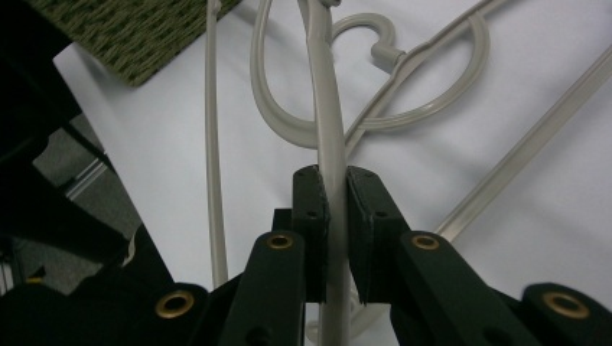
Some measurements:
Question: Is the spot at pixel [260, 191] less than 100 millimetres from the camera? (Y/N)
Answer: N

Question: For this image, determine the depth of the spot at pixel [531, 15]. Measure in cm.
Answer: Approx. 22.2 centimetres

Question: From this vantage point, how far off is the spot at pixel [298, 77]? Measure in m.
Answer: Approx. 0.266 metres

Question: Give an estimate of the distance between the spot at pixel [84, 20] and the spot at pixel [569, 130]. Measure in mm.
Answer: Approx. 369 millimetres

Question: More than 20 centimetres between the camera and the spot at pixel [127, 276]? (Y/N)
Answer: Y

